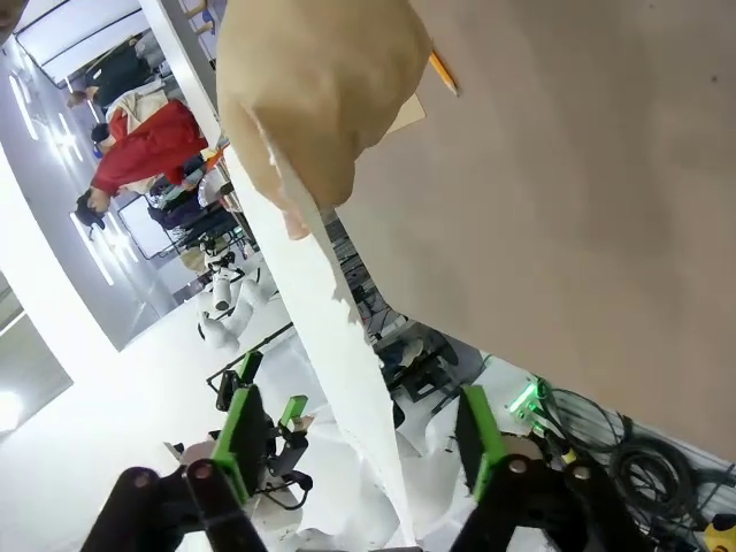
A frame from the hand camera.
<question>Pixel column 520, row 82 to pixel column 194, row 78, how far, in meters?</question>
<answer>I'd say 1.621 meters.</answer>
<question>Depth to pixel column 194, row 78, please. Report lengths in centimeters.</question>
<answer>About 147.7 centimeters.</answer>
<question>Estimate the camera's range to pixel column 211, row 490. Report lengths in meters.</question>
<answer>0.084 meters from the camera.</answer>
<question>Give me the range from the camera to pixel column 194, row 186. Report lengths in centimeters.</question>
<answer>That's 358.0 centimeters.</answer>
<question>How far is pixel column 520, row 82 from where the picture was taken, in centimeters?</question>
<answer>28.0 centimeters from the camera.</answer>
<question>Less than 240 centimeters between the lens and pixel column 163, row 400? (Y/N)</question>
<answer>N</answer>
